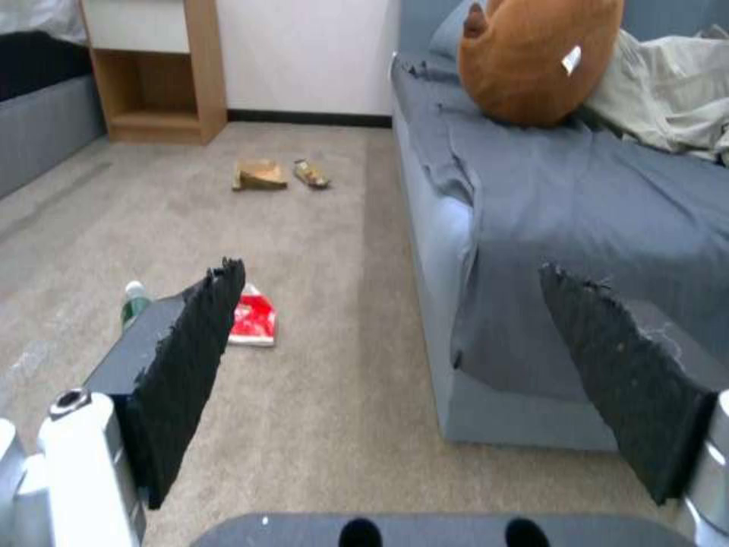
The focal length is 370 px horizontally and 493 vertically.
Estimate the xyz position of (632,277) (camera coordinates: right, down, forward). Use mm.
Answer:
(300, 2, 413)

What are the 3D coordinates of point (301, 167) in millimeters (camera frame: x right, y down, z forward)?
(-242, -306, 1398)

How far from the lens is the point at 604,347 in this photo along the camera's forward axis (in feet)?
0.317

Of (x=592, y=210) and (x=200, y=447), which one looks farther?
(x=200, y=447)

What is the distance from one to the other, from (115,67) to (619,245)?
1.876 metres

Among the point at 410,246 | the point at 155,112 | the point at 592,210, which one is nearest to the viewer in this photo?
the point at 592,210

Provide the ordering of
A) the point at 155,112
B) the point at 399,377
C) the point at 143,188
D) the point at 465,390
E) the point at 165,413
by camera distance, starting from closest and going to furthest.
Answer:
the point at 165,413 → the point at 465,390 → the point at 399,377 → the point at 143,188 → the point at 155,112

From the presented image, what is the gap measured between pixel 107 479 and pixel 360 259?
947 mm

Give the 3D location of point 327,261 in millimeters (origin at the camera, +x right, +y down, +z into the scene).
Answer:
(-99, -27, 978)

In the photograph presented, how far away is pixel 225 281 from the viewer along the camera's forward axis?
0.343 ft

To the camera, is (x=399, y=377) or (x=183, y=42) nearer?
(x=399, y=377)

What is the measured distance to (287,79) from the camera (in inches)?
71.09

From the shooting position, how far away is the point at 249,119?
1.872 meters

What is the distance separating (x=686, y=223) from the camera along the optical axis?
0.438 metres

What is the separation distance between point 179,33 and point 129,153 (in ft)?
1.343

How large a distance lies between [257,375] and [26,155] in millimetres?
1144

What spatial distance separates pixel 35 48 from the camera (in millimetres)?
1294

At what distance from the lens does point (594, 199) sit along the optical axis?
46.9cm

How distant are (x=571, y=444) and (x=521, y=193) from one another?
1.107ft

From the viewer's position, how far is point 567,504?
1.794ft

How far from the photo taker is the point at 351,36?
68.54 inches

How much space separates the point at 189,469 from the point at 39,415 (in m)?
0.277

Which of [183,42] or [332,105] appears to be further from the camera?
[332,105]
